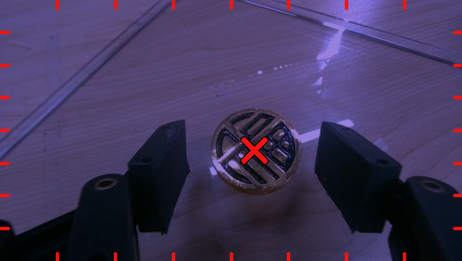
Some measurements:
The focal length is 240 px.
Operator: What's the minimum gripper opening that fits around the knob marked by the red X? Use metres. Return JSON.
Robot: {"value_m": 0.032}
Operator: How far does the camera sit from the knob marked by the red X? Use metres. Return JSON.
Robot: {"value_m": 0.086}
